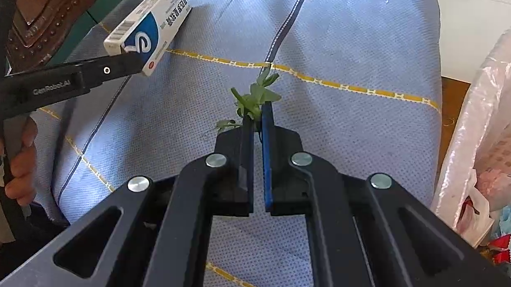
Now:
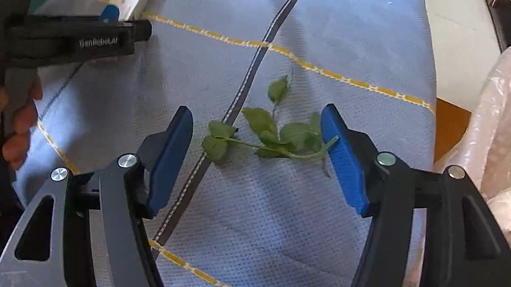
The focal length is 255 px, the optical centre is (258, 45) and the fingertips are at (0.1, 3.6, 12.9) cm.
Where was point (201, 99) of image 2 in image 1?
[213, 121]
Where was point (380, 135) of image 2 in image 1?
[379, 137]
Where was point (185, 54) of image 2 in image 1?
[198, 82]
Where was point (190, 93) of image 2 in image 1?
[204, 117]
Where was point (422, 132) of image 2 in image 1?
[423, 129]
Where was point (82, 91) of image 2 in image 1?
[116, 123]
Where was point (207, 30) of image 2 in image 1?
[218, 58]
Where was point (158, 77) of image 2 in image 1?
[176, 106]
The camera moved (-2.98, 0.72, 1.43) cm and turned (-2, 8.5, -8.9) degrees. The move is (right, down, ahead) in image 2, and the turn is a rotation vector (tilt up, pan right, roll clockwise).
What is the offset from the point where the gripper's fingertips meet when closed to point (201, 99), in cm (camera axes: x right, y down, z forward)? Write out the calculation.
Match in image 1: (213, 121)
Lens distortion: small
With the camera's turn undone = (213, 121) rotated by (2, -8.5, 8.9) degrees = (162, 103)
Parallax in x = 162 - 201 = -39 px
Pixels from centre = 162 - 258 = -96 px
Depth = (focal length * move right - pixels from centre * move ahead) / parallax = (255 * (-2.98) - (-96) * 1.43) / (-39) = (-759.9 - (-137.28)) / (-39) = -622.62 / (-39) = 16.0 cm
Right of the camera ~ -3.7 cm
Down from the camera ~ 3.5 cm
From the fingertips = (right, down, depth) - fingertips = (-3.7, 3.5, 16.0) - (0.1, 3.6, 12.9) = (-3.8, -0.1, 3.1) cm
Between the fingers? no
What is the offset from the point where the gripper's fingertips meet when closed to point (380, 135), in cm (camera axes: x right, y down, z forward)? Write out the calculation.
Match in image 1: (379, 137)
Lens distortion: large, but it has little effect on this depth
With the camera's turn undone = (379, 137) rotated by (2, -8.5, 8.9) degrees = (321, 136)
Parallax in x = 321 - 380 = -59 px
Pixels from centre = 321 - 258 = 63 px
Depth = (focal length * move right - pixels from centre * move ahead) / parallax = (255 * (-2.98) - 63 * 1.43) / (-59) = (-759.9 - 90.09) / (-59) = -849.99 / (-59) = 14.4 cm
Right of the camera ~ 7.8 cm
Down from the camera ~ 5.8 cm
From the fingertips = (right, down, depth) - fingertips = (7.8, 5.8, 14.4) - (0.1, 3.6, 12.9) = (7.7, 2.2, 1.5) cm
Between the fingers? no
